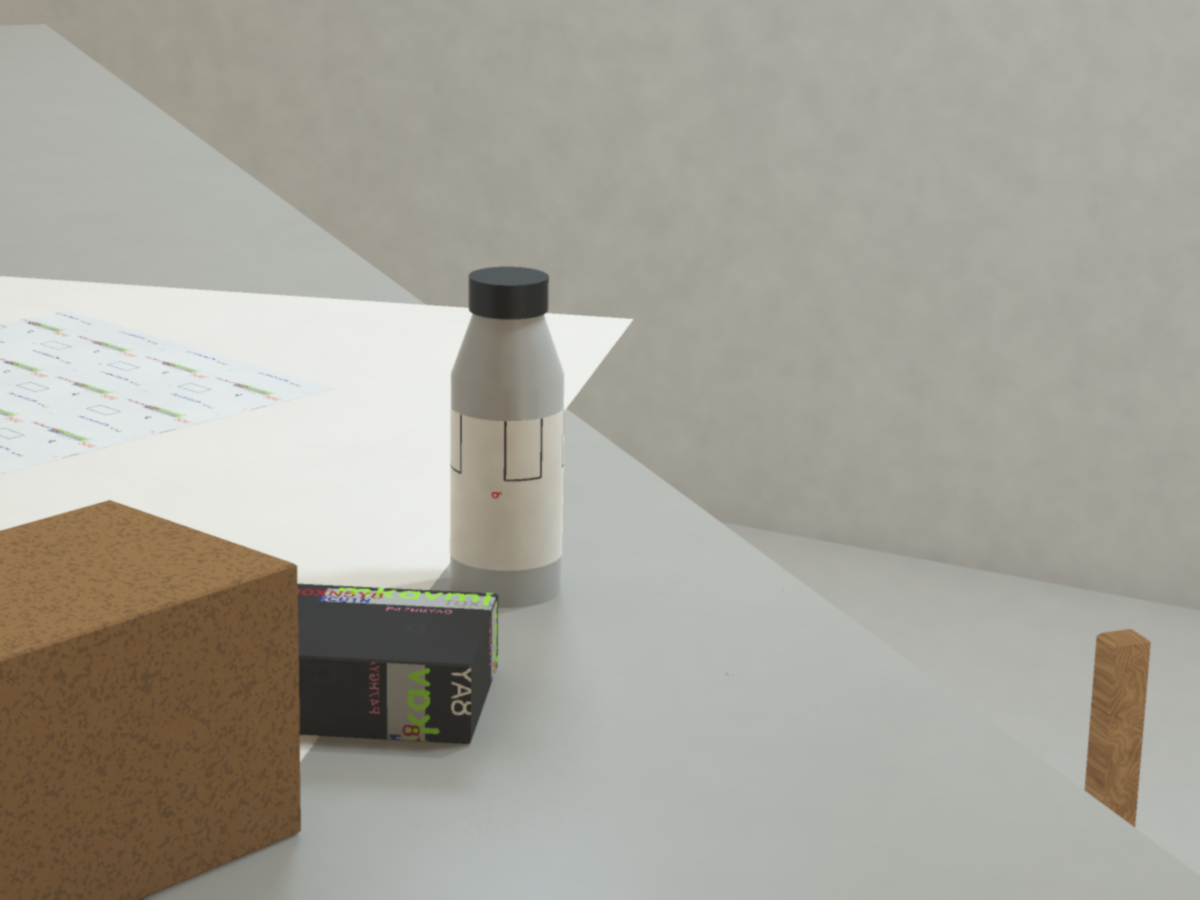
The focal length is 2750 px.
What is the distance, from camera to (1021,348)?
12.027 feet

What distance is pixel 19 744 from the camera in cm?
75.5

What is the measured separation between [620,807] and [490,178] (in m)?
3.17

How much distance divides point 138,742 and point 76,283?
76.5cm

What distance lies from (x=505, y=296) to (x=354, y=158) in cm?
312.2

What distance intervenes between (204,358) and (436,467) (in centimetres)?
21.3

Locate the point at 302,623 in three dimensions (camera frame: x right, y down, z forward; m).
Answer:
(-0.102, 0.059, 0.941)

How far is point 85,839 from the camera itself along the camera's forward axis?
78.0 centimetres

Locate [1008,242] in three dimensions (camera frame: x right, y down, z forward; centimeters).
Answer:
(54.1, -27.5, 363.7)

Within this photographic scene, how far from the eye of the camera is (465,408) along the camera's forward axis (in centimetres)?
102.5

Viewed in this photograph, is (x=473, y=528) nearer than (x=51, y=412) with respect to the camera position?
Yes

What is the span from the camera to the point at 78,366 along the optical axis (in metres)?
1.35

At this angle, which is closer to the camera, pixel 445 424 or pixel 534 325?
pixel 534 325

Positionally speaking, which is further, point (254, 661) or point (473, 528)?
point (473, 528)

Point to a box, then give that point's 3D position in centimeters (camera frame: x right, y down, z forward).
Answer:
[395, 662], at (-6.8, 7.0, 91.0)

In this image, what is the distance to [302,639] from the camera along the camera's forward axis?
0.93m

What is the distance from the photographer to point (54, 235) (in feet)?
5.35

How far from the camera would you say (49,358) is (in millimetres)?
1366
